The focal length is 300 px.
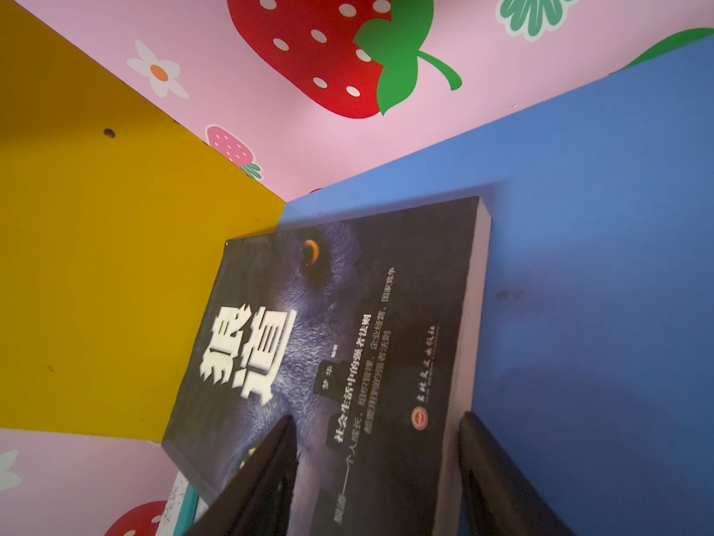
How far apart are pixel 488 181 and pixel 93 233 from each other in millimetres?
237

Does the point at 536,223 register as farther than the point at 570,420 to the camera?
Yes

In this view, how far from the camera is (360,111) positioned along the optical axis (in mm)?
341

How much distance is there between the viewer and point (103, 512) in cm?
49.6

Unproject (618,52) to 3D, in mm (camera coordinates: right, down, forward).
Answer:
(219, -169, 232)

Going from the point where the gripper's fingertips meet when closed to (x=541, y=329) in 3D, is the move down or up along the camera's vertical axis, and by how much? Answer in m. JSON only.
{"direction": "up", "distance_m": 0.030}

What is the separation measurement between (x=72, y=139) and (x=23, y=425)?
6.14 inches

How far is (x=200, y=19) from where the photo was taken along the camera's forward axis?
0.299 m

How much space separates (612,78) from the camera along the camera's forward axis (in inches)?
4.48

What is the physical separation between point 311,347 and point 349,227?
6.2 centimetres

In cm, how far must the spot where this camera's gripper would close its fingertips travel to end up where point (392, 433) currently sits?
1.0

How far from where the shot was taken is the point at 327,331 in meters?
0.145

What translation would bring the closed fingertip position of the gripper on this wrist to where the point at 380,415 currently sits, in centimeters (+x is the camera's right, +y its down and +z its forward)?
(0.3, 0.0, 1.2)

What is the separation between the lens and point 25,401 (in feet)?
0.589

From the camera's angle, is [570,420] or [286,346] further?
[286,346]

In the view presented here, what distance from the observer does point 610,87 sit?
112 millimetres

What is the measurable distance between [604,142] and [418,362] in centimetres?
10.2

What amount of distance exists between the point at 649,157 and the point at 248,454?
200 millimetres

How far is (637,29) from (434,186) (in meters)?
0.232

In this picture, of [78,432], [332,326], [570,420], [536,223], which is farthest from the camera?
[78,432]

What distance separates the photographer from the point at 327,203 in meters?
0.229

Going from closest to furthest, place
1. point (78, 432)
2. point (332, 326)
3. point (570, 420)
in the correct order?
point (570, 420) < point (332, 326) < point (78, 432)

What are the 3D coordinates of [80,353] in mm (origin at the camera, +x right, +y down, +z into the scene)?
(-167, 49, 195)

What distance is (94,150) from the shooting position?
203 millimetres

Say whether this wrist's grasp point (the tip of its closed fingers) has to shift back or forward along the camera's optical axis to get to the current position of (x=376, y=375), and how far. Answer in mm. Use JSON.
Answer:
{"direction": "forward", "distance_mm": 20}

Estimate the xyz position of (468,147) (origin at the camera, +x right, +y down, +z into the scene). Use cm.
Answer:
(5.8, -5.9, 15.1)

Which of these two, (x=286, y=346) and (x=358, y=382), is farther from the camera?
(x=286, y=346)
